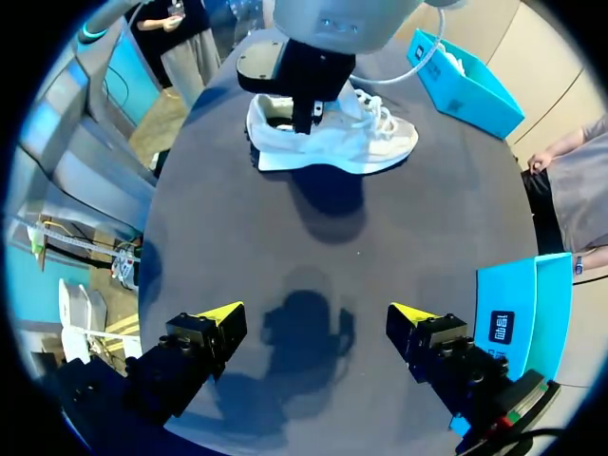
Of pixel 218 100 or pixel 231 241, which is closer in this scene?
pixel 231 241

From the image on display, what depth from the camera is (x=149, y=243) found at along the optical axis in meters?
0.281

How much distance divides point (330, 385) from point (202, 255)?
11.22 inches

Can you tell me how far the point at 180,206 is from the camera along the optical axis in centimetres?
30.0

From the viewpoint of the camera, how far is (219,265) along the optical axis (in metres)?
0.279

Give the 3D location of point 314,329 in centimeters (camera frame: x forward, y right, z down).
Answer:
(26.2, -0.3, 13.6)

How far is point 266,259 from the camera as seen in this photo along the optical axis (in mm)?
284

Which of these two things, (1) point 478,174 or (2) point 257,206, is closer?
(2) point 257,206

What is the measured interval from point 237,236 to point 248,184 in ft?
0.290

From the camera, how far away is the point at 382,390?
0.235 m

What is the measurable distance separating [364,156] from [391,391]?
385mm

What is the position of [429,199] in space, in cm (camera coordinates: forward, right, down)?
(31.7, 20.3, -6.3)

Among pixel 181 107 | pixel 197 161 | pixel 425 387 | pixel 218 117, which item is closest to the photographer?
pixel 425 387

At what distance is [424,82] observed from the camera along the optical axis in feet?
1.351

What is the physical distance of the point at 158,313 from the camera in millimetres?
251

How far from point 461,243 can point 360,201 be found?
0.681 feet

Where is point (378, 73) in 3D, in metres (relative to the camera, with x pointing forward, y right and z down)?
(0.414, 0.175, -0.457)

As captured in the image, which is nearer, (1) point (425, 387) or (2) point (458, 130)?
(1) point (425, 387)

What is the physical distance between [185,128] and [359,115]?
0.396 metres

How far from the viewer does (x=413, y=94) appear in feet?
1.300

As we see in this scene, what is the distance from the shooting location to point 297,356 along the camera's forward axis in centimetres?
25.1

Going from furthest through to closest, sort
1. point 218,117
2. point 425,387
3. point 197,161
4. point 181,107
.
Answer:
point 181,107
point 218,117
point 197,161
point 425,387

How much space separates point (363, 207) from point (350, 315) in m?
0.166
